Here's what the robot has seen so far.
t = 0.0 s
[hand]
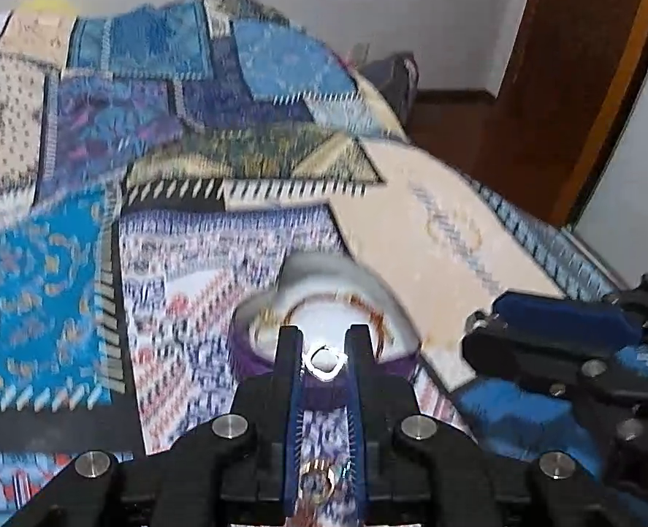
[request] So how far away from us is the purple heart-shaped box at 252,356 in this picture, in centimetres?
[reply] It's roughly 21.5 centimetres from the lens.
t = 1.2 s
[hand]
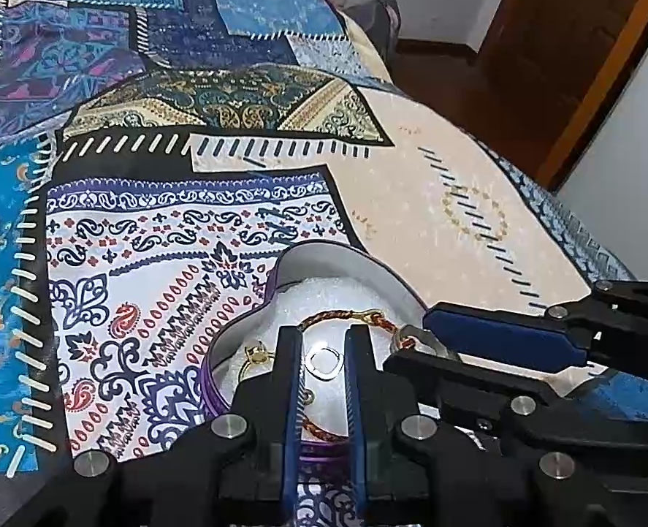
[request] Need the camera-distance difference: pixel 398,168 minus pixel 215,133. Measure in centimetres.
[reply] Depth difference is 5.5 centimetres.
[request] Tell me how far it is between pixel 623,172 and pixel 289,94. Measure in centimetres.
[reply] Close to 105.1 centimetres.
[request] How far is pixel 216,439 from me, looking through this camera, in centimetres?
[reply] That's 7.7 centimetres.
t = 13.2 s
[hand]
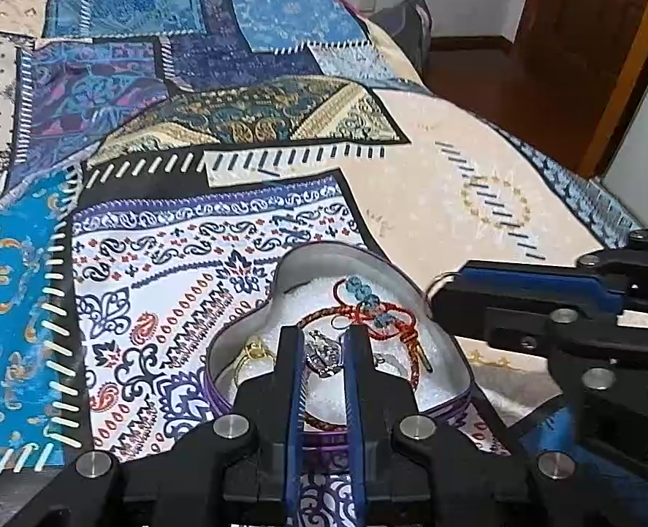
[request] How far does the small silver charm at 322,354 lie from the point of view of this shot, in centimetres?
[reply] Roughly 17.5 centimetres from the viewpoint.
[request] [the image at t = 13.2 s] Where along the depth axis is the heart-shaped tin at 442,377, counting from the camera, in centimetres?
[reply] It's 17.2 centimetres away.
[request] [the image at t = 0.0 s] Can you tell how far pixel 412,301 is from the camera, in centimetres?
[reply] 30.6 centimetres.
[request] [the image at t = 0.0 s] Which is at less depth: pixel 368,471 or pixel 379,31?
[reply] Going with pixel 368,471.
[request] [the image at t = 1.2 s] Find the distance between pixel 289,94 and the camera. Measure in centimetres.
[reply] Somewhere near 31.4 centimetres.
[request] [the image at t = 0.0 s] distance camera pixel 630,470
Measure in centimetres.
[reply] 8.4 centimetres or so.
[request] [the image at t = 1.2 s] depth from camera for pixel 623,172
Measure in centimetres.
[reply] It's 97.2 centimetres away.
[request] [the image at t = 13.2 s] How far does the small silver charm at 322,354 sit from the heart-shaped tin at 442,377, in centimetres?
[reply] I get 4.9 centimetres.
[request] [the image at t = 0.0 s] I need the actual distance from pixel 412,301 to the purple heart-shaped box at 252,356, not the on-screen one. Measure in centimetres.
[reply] Around 13.3 centimetres.
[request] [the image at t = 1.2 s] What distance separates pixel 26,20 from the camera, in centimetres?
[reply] Close to 38.8 centimetres.
